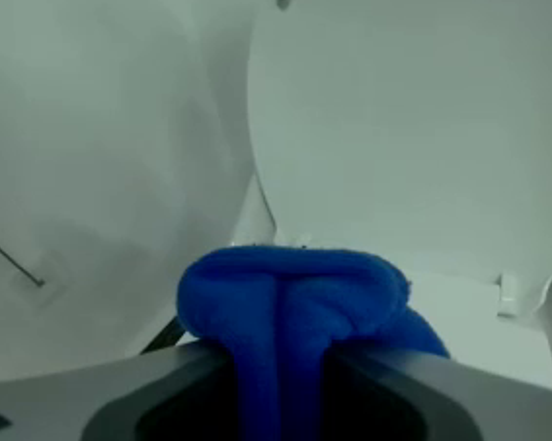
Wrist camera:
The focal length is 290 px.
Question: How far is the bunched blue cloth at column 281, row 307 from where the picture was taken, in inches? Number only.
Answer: 3.8

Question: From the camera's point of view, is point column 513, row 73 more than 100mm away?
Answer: Yes.

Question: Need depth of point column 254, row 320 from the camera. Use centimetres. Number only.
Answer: 9.2

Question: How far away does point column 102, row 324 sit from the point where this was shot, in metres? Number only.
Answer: 0.626

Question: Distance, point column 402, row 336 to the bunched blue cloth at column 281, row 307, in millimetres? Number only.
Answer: 46

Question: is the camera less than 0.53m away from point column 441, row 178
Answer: Yes.

